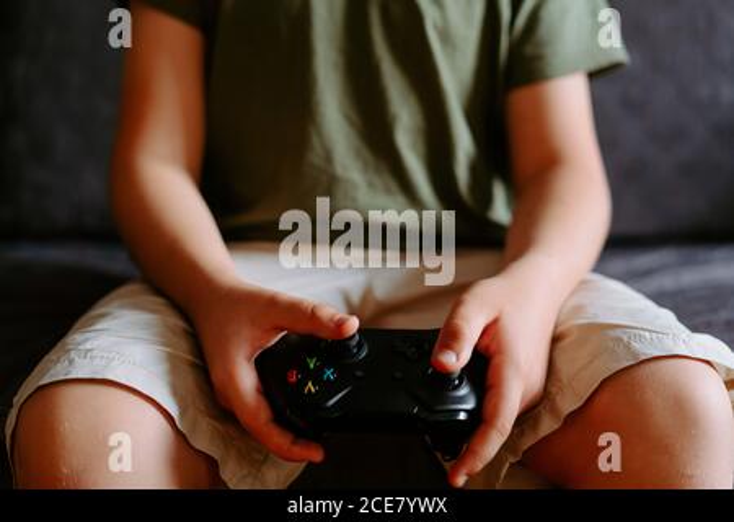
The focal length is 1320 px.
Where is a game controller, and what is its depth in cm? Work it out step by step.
Position in the image: (372, 387)
Edges: (258, 372), (481, 400)
Span in pixels = sqrt((481 - 258)^2 + (400 - 372)^2) = 225 px
Real span ≈ 14.8 cm
Distance from the camera = focal length * real span / span in pixels = 1320 * 14.8 / 225 = 86.8 cm
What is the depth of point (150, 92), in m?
1.086
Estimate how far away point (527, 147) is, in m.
1.107
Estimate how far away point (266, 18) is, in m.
1.110
